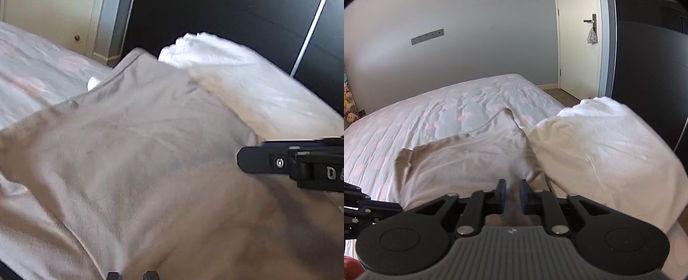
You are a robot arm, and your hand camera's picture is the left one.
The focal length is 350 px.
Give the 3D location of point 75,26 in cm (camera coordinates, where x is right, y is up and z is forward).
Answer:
(-49.8, 62.6, 179.5)

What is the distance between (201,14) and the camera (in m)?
1.529

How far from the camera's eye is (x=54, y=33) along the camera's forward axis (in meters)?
1.896

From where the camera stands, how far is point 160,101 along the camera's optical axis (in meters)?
0.259

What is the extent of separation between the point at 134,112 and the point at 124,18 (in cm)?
154.6

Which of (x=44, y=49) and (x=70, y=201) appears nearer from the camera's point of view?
(x=70, y=201)

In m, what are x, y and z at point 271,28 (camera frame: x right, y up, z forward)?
(0.430, 0.484, 1.422)

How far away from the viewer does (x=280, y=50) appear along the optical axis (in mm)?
1447

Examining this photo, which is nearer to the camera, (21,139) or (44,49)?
(21,139)

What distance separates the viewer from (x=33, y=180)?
174 mm

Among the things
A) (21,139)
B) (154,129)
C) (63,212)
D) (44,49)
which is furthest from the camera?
(44,49)

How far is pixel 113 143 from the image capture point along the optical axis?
8.38 inches

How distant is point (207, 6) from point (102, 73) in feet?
3.287

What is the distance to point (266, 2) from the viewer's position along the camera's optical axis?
1.388 m

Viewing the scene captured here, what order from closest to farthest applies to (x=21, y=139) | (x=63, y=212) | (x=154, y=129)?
(x=63, y=212), (x=21, y=139), (x=154, y=129)

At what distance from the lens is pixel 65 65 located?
66.7cm

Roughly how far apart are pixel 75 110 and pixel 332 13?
1.380 m

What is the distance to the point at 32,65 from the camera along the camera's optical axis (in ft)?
2.079

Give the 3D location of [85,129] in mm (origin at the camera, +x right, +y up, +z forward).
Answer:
(-55, 7, 222)

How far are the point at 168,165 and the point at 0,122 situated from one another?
0.351 metres

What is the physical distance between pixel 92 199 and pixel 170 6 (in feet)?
5.067

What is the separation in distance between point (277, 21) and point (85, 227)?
1445 mm

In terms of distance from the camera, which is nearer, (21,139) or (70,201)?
(70,201)
